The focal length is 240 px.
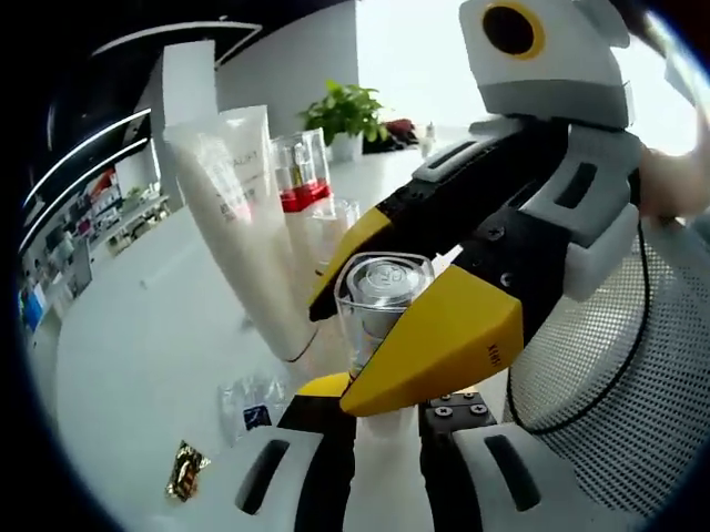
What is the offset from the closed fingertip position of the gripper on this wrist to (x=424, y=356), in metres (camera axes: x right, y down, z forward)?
(0.012, -0.034, -0.079)

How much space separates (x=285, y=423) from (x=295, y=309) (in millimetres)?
80

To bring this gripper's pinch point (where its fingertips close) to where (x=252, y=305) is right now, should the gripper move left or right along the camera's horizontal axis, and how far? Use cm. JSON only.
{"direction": "left", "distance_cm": 6.5}

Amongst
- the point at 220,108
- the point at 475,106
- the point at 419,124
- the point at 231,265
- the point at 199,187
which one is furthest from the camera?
the point at 220,108

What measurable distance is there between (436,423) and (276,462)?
0.055 meters

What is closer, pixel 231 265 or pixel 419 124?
pixel 231 265

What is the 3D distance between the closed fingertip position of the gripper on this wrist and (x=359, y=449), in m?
0.067

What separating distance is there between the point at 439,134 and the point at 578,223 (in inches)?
71.06

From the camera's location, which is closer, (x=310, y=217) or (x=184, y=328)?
(x=310, y=217)

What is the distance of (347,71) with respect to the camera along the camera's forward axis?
1654 millimetres

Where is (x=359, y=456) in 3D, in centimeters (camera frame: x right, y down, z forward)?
(-1.2, 11.9, 11.9)

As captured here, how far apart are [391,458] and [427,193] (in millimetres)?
153

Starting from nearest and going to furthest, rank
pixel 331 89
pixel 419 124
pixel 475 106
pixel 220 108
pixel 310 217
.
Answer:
pixel 310 217 < pixel 331 89 < pixel 419 124 < pixel 475 106 < pixel 220 108

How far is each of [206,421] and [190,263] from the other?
0.324m

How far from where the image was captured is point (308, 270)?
5.65 inches

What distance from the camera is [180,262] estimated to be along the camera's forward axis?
1.117 feet

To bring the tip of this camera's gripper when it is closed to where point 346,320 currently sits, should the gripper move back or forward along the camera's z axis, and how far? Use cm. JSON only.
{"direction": "back", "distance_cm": 5.4}

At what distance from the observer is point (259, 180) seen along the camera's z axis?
0.100m

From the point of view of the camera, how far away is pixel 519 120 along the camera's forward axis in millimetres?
75

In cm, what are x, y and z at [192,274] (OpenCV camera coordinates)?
(-31.2, 0.2, 30.2)

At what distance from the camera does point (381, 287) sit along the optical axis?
71mm

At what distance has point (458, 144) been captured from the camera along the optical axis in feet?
0.307

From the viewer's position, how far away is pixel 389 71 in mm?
1582

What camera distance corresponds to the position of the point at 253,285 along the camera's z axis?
0.106 metres

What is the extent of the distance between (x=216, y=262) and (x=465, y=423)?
0.127 meters

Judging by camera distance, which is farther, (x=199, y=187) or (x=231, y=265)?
(x=231, y=265)

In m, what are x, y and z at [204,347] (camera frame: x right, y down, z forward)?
(-0.184, 0.079, 0.188)
